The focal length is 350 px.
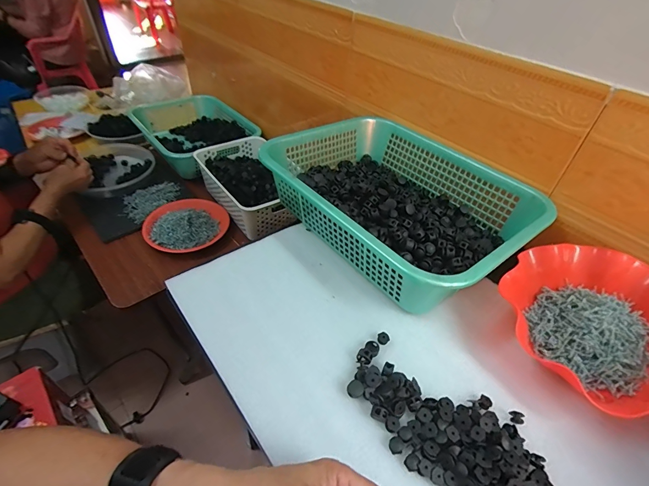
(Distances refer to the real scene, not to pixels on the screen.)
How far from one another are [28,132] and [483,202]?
60.53 inches

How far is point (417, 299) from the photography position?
0.433 metres

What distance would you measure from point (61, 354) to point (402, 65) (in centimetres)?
120.8

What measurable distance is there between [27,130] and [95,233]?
806 mm

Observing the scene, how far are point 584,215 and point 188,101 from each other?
1252mm

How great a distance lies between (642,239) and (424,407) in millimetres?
379

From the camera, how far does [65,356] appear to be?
1046 millimetres

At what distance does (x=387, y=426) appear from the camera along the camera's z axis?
34.5 centimetres

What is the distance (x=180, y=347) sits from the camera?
118.4 centimetres

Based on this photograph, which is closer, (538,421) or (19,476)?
(19,476)

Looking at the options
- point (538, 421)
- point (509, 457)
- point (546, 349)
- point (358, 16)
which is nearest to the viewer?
point (509, 457)

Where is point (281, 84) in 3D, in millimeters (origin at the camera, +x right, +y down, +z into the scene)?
(-162, -595, 1304)

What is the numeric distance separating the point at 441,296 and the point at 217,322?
0.282 metres

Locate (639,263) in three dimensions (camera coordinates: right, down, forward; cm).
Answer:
(40.1, 2.5, 44.1)

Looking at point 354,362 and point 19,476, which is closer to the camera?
point 19,476

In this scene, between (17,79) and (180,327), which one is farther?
(180,327)

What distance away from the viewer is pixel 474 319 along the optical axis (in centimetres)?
45.8

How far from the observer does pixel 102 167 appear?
1044 mm

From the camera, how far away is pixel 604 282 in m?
0.464

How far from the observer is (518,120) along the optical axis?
51.8 centimetres

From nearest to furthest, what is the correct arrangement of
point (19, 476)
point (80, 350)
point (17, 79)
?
point (19, 476)
point (17, 79)
point (80, 350)

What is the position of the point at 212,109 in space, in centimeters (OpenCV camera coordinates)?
(-40.8, -48.8, 126.8)

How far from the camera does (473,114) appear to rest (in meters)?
0.568
